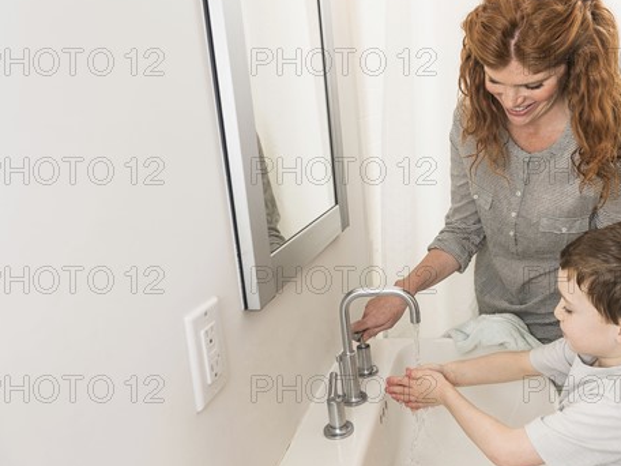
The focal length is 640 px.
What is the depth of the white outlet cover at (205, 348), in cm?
72.0
